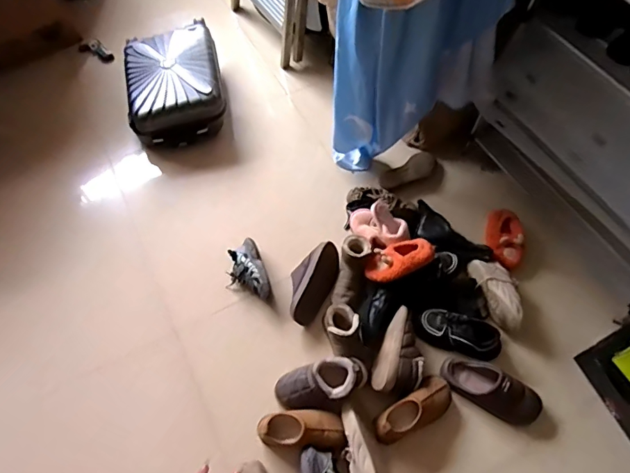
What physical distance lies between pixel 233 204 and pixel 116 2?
4.084ft

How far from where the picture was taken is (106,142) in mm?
2208

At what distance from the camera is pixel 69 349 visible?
153.5cm

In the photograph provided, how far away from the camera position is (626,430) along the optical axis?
131.5 cm

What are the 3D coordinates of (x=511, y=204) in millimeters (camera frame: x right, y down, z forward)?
(807, -132, 1833)

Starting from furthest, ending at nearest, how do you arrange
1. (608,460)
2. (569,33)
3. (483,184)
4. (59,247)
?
(483,184) > (59,247) > (608,460) > (569,33)

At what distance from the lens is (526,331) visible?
1.468 meters

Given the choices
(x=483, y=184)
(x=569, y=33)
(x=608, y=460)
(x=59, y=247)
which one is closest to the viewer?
(x=569, y=33)

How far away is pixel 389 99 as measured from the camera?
4.761 feet

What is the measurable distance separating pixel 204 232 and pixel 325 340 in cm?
63.5

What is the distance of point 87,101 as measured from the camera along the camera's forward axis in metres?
2.103

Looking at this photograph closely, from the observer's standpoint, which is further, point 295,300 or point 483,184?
point 483,184

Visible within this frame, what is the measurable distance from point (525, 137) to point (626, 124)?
0.293 meters

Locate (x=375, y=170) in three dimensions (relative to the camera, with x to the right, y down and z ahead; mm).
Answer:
(244, -268, 1803)

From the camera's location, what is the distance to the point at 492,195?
1.835 m

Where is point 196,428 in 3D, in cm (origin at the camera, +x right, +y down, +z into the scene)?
(-39.3, 63.9, 148.5)

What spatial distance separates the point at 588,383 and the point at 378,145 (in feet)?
3.387

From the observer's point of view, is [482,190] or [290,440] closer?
[290,440]

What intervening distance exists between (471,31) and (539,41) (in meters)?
0.188

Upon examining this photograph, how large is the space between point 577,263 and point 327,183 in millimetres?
1044

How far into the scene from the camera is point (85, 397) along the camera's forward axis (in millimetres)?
1495

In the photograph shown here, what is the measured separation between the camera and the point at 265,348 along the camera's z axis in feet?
4.856
